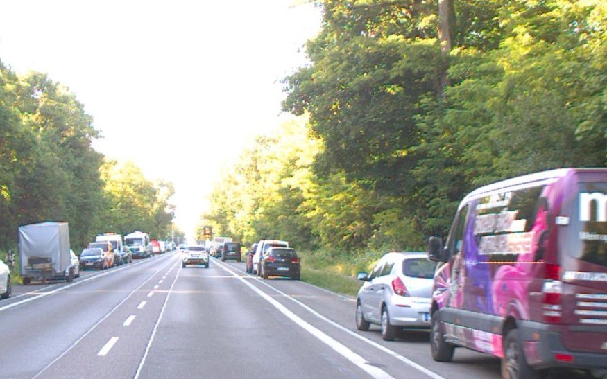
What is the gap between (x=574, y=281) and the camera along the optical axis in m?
11.2

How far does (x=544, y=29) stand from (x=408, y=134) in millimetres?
7141

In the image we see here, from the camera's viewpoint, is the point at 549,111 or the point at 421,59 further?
the point at 421,59

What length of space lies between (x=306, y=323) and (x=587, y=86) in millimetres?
10685

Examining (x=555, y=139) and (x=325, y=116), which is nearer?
(x=555, y=139)

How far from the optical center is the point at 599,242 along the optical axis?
11.2 m

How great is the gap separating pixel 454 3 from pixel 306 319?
31.1 meters

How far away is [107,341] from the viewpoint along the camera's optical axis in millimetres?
17543

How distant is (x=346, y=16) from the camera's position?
51249 mm

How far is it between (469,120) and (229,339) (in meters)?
20.4

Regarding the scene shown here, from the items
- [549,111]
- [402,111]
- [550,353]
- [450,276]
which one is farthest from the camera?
[402,111]

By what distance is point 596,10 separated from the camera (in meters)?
28.6

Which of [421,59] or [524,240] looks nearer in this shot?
[524,240]

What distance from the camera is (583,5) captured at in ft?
105

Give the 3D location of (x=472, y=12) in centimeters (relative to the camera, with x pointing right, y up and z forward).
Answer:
(682, 681, 4637)

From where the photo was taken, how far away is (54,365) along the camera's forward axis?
14056 millimetres

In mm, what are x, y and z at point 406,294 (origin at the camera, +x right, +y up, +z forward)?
(1736, -1706, 19083)

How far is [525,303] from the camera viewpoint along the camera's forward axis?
471 inches

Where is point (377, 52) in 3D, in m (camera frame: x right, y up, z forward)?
(2.93, 5.25, 45.56)

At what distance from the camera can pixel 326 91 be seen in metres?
47.3

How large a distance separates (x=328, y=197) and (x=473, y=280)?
59.3 metres

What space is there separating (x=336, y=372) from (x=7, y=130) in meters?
44.7

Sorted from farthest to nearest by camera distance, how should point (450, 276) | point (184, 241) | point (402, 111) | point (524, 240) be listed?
point (184, 241) → point (402, 111) → point (450, 276) → point (524, 240)
